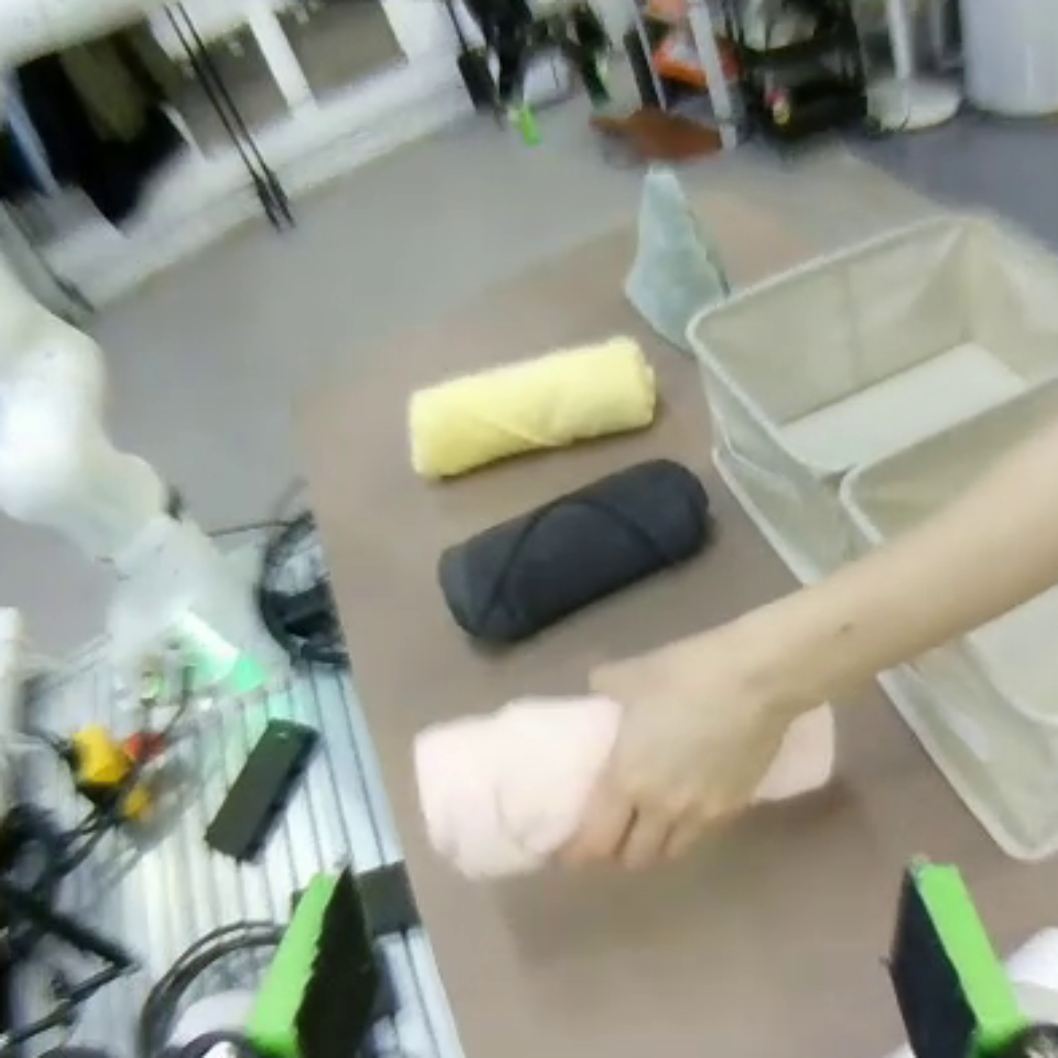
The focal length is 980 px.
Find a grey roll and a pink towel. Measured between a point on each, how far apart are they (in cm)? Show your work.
Grey roll: at (629, 524), depth ≈ 71.5 cm
Pink towel: at (506, 777), depth ≈ 48.6 cm
Difference across the image ≈ 16.4 cm
Depth difference = 71.5 − 48.6 = 22.9 cm
Straight-line distance = √(difference across the image² + depth difference²) = √(16.4² + 22.9²) = 28.2 cm
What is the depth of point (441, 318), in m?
1.099
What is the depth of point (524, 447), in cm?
87.1
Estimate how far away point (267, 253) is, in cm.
357.5
